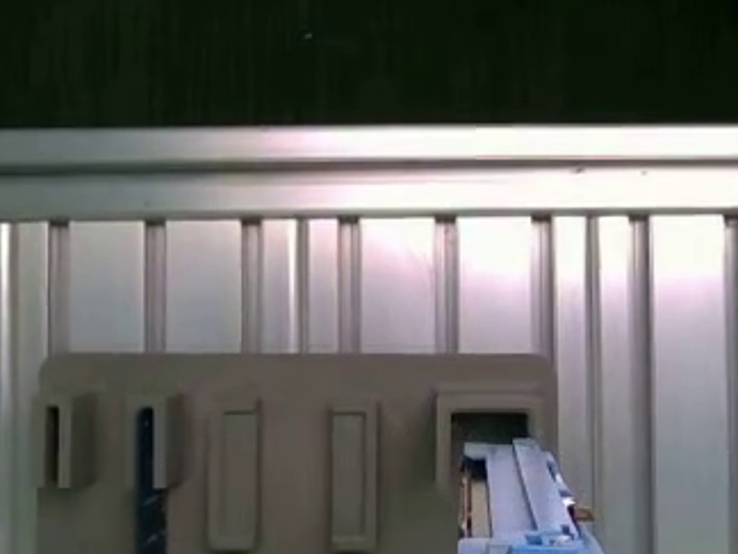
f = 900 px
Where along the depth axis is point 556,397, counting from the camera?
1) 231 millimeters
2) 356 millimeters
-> 2
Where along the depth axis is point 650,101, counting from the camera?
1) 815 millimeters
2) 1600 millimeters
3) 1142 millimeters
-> 3
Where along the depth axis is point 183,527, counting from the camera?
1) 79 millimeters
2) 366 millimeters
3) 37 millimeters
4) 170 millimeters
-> 2
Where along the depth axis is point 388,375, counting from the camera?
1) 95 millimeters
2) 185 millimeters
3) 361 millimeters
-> 3
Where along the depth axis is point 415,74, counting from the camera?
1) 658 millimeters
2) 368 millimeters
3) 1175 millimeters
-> 3
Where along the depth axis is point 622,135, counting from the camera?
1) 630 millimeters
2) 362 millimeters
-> 2
